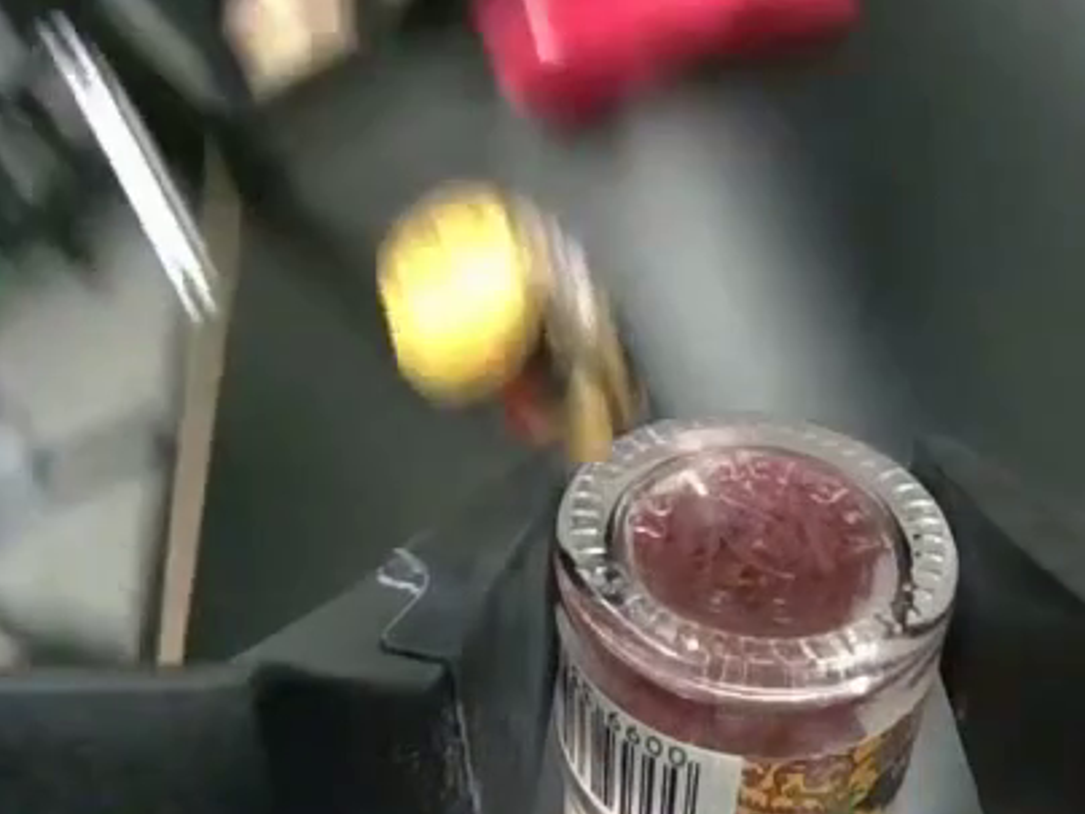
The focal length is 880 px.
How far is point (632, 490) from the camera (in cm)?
9.4
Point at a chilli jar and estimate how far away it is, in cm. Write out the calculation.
Location: (758, 549)
Endpoints: (559, 624), (946, 624)
Size in pixels = 946 - 559 = 387 px
Physical size ≈ 3.6 cm
Distance = focal length * physical size / size in pixels = 880 * 3.6 / 387 = 8.2 cm
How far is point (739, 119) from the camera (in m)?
0.441
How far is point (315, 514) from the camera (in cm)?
39.8
